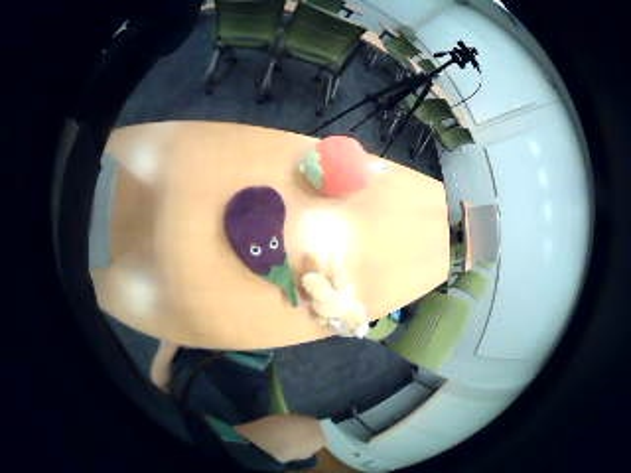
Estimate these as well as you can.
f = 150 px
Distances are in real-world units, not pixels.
What distance separates pixel x=245, y=239 from pixel x=383, y=184?
Around 36.8cm.
What distance separates pixel x=369, y=223 from pixel x=306, y=318?
Around 26.4cm.
What distance separates pixel x=371, y=198 from pixel x=249, y=259?
Around 31.2cm.
How far away does pixel x=245, y=239 sit from the point where this was shot?
Around 21.7cm.
From this vantage point, how far off is pixel x=383, y=184?
Around 38.9cm.
Distance of pixel x=306, y=318 from the lens?
Around 28.2cm.
